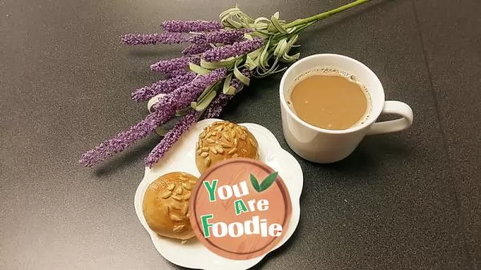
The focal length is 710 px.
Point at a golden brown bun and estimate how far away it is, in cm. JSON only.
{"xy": [169, 205], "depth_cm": 60.6}
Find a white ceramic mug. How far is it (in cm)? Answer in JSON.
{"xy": [339, 139], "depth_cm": 61.0}
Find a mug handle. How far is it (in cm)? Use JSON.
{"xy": [394, 123], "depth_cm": 63.5}
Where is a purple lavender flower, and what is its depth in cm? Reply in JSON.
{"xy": [126, 138], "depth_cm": 65.5}
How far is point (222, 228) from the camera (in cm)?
60.1
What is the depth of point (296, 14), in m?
0.769
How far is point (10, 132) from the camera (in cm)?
69.7
